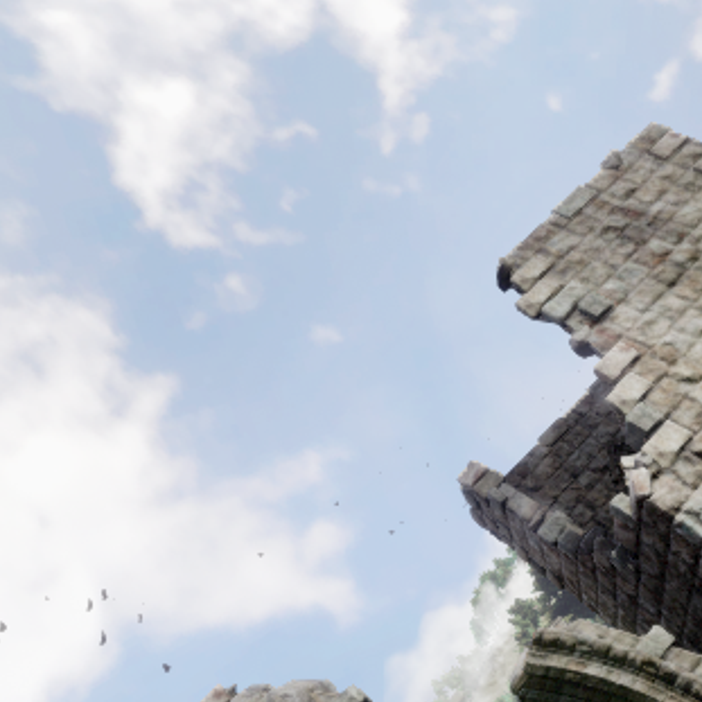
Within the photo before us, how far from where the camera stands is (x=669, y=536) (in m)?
8.05

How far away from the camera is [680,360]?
896 centimetres

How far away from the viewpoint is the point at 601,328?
9679mm

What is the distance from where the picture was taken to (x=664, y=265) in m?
10.0

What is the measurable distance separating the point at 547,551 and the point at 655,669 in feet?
19.5

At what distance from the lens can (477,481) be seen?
13.3 m

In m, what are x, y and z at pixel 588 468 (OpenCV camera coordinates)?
(5.01, 2.47, 14.38)

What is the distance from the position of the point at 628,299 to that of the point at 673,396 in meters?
1.78

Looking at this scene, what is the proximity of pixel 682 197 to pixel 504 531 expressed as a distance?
276 inches

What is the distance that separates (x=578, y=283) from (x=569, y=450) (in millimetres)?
5664

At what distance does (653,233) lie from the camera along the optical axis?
413 inches

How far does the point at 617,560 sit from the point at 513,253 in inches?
193

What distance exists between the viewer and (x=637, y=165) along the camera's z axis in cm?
1151

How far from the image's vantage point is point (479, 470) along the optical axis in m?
13.4

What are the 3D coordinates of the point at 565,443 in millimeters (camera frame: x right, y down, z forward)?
(4677, 2006, 14910)

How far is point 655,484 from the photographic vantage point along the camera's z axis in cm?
801

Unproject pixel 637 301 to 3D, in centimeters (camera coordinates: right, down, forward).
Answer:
(411, -70, 978)
